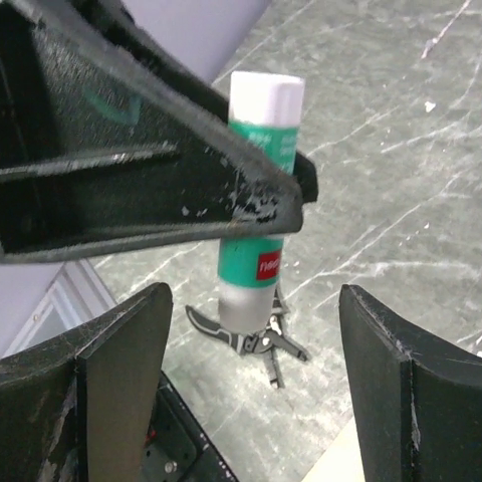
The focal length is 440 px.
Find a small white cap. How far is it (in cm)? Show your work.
Location: (265, 94)
Edge pixels: (230, 96), (301, 103)
Span in pixels = √((301 − 230)² + (103 − 96)²) = 71 px
Actual span ≈ 1.9 cm
Distance from the camera = focal length × actual span / span in pixels = 440 × 1.9 / 71 = 11.8 cm
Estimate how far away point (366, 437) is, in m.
0.106
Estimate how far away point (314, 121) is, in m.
0.540
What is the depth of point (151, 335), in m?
0.124
